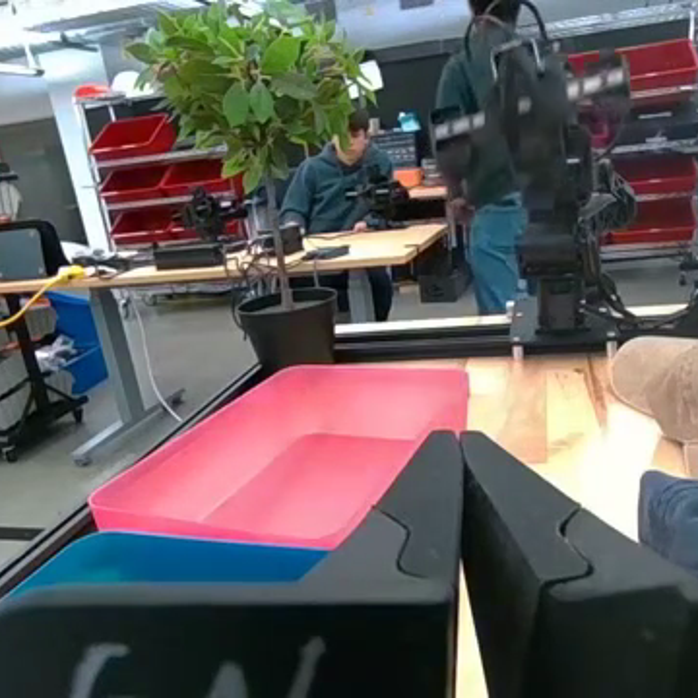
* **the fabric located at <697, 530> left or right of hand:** Right
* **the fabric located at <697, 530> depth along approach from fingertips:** 21.1 centimetres
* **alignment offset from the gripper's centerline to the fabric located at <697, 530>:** Right 16.1 centimetres; down 16.4 centimetres
